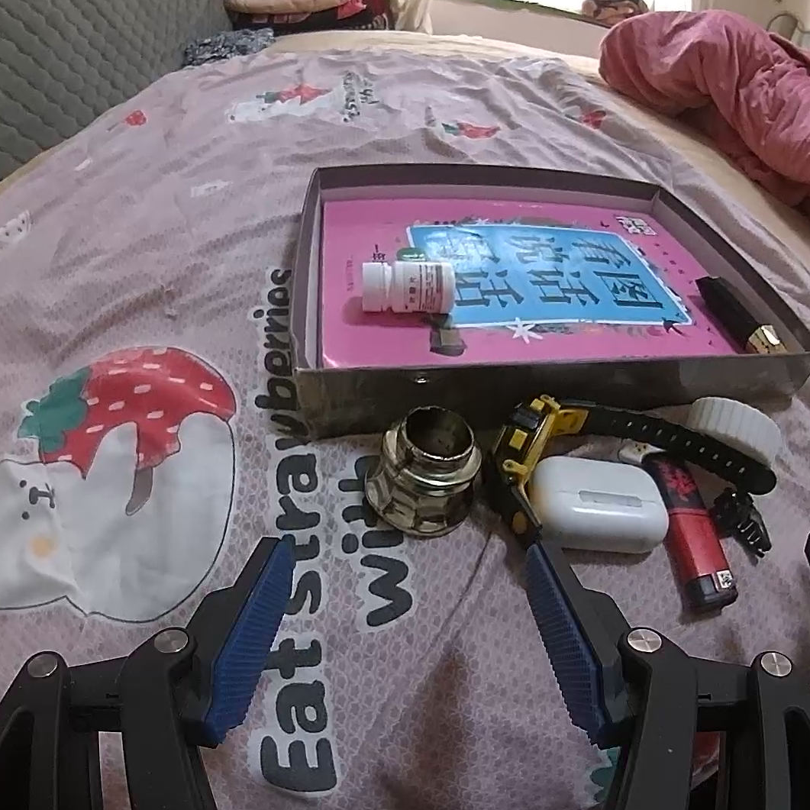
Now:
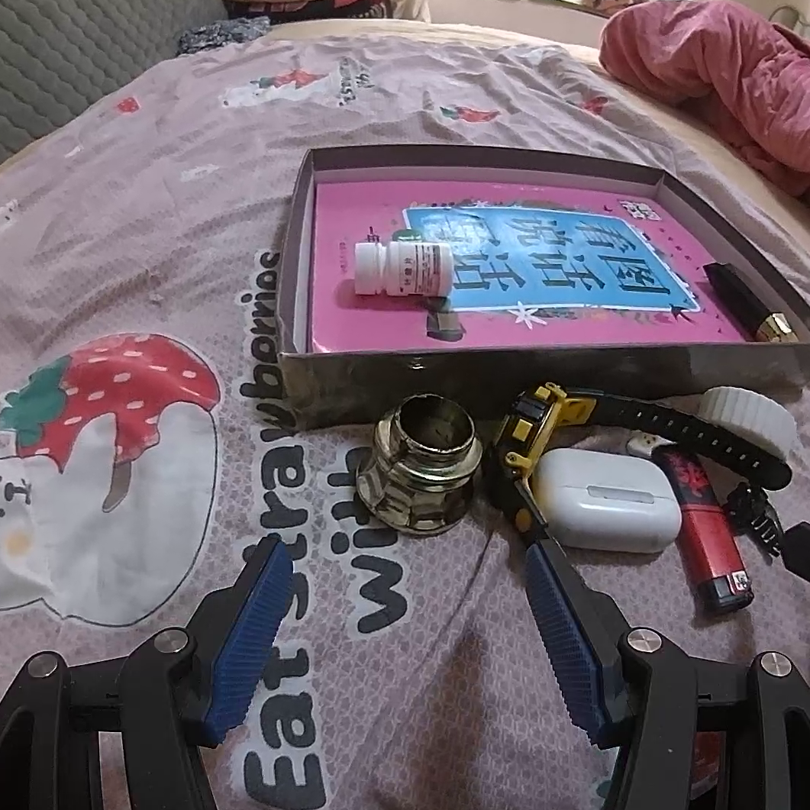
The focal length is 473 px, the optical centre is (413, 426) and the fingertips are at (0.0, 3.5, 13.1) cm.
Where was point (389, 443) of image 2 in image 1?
[396, 452]
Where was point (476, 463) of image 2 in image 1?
[476, 469]
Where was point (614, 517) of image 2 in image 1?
[605, 520]
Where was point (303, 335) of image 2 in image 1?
[314, 350]
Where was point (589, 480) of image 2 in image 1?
[582, 485]
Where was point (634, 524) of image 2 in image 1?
[624, 527]
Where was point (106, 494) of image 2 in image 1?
[128, 499]
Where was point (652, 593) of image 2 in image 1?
[641, 591]
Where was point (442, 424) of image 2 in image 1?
[444, 433]
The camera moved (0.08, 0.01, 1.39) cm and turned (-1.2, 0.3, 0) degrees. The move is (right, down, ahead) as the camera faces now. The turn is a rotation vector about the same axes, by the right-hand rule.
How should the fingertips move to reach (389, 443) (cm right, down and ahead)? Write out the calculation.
Same point in image 1: (396, 452)
Lens distortion: small
Corrected for the turn = (396, 452) rotated by (1.2, -0.3, 0) degrees = (394, 442)
Parallax in x = 394 - 389 = 5 px, too small to triangulate
Estimated depth ~ 15.2 cm
Right of the camera = (x - centre x) * depth / focal length = (389 - 413) * 15.2 / 473 = -0.8 cm
Down from the camera = (y - centre y) * depth / focal length = (443 - 426) * 15.2 / 473 = 0.5 cm
From the fingertips = (right, down, depth) - fingertips = (-0.8, 0.5, 15.2) - (0.0, 3.5, 13.1) = (-0.8, -3.0, 2.1) cm
Between the fingers? no
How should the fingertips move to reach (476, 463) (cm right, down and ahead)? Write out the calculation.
Same point in image 1: (476, 469)
Lens distortion: small
Corrected for the turn = (476, 469) rotated by (1.2, -0.3, 0) degrees = (473, 459)
Parallax in y = 459 - 463 = -4 px, too small to triangulate
Estimated depth ~ 15.4 cm
Right of the camera = (x - centre x) * depth / focal length = (476 - 413) * 15.4 / 473 = 2.1 cm
Down from the camera = (y - centre y) * depth / focal length = (463 - 426) * 15.4 / 473 = 1.2 cm
From the fingertips = (right, down, depth) - fingertips = (2.1, 1.2, 15.4) - (0.0, 3.5, 13.1) = (2.1, -2.3, 2.3) cm
Between the fingers? no
